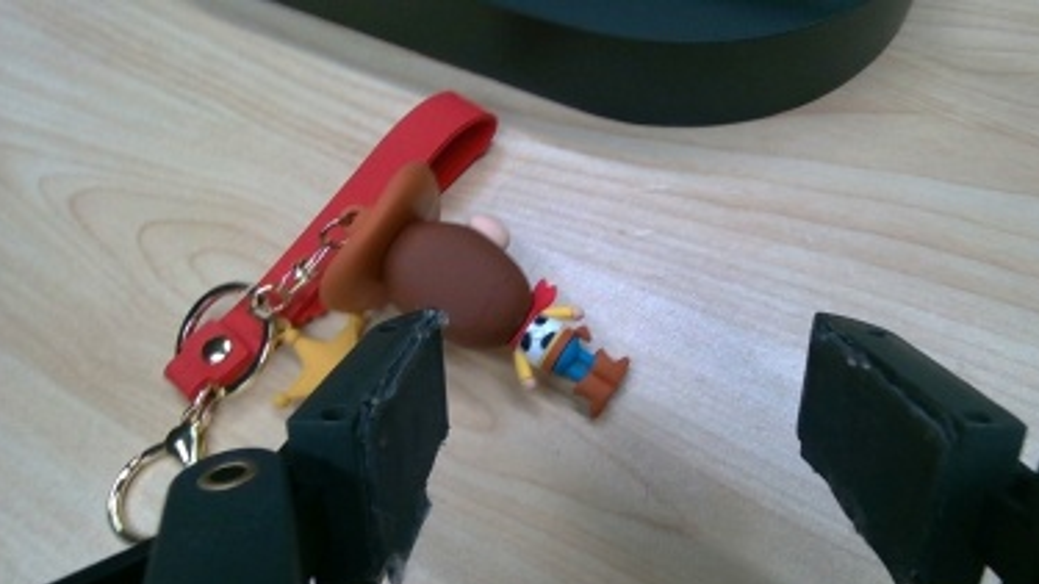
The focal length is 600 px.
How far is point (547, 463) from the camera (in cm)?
13.7
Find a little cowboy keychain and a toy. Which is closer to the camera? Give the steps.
Little cowboy keychain: pixel (444, 134), depth ≈ 16.0 cm
Toy: pixel (414, 261), depth ≈ 13.2 cm
Compare the depths: 13.2 < 16.0
Answer: toy
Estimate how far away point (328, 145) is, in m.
0.18
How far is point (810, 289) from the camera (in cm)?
15.0
